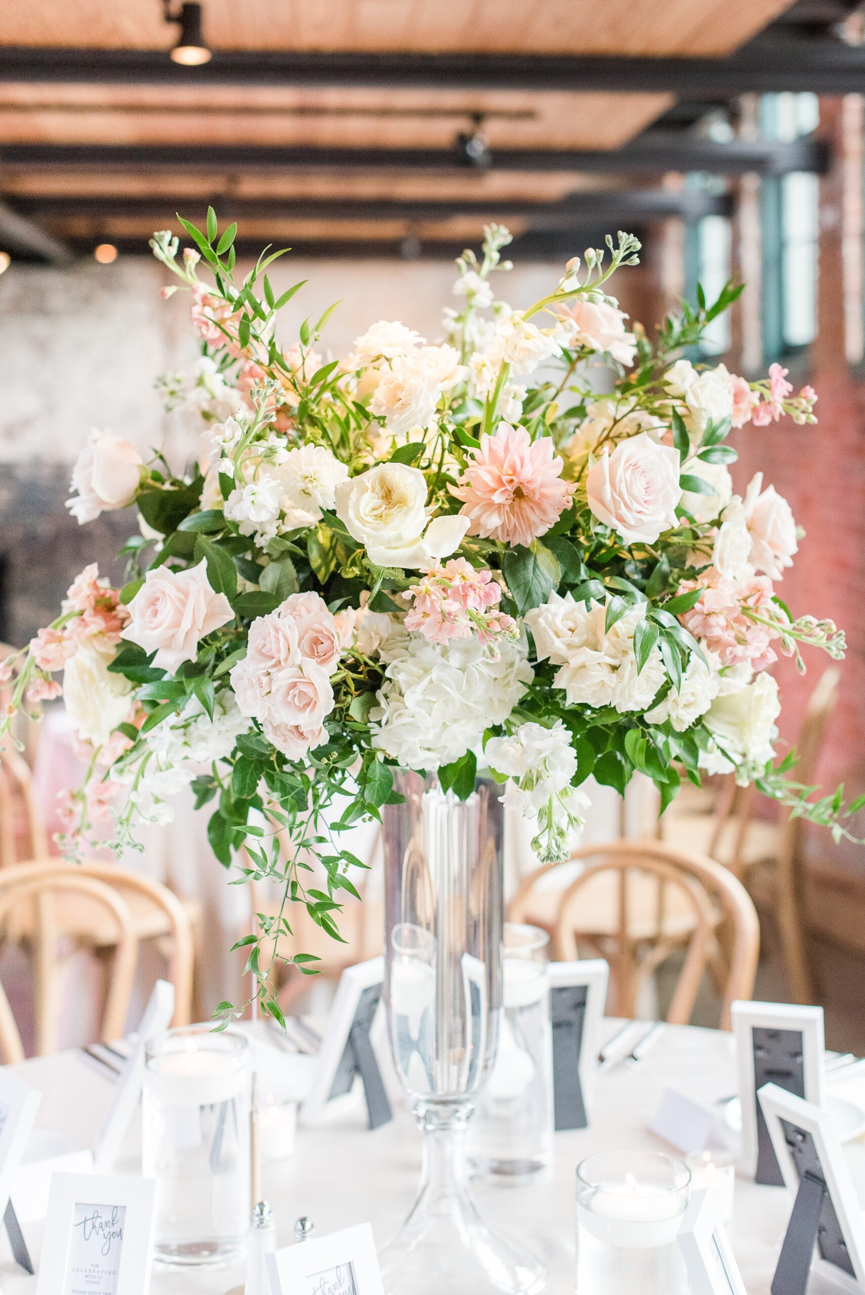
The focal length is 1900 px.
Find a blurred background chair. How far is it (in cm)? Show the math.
Position in the image: (766, 840)
Edge pixels: (791, 999), (830, 667)
Apparent size = √((830 - 791)² + (999 - 667)²) = 334 px
Real size ≈ 66.6 cm
Depth = focal length × real size / apparent size = 1900 × 66.6 / 334 = 378.9 cm
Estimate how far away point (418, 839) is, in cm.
171.7
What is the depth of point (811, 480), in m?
5.087
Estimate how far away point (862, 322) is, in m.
4.657
